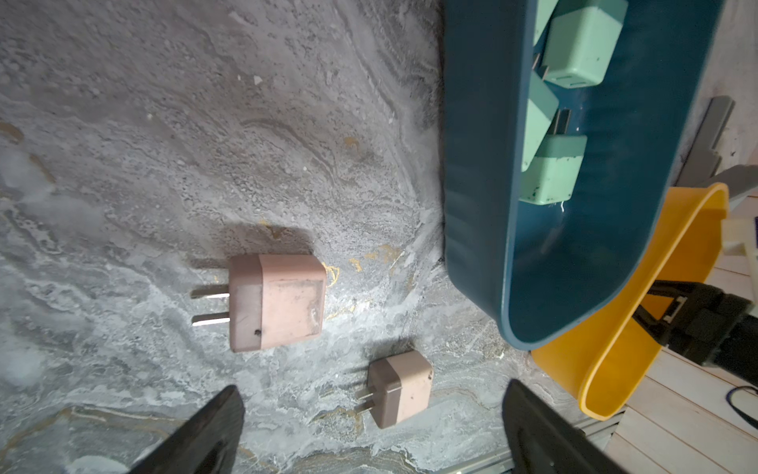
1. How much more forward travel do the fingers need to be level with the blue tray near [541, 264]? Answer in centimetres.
About 13.9 centimetres.
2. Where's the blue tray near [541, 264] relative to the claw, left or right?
Right.
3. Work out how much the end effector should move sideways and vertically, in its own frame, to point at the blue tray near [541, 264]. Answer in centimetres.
14.9 centimetres to the right and 3.5 centimetres down.
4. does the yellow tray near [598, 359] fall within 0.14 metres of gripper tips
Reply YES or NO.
NO.
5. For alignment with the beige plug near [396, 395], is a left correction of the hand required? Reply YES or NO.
NO.
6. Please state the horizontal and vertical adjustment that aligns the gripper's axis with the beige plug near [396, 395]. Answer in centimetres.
1.6 centimetres to the right and 8.8 centimetres down.
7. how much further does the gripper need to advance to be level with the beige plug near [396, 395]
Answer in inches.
About 2.3 inches.
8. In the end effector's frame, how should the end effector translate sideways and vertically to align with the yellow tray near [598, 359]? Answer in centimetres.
19.8 centimetres to the right and 10.3 centimetres down.
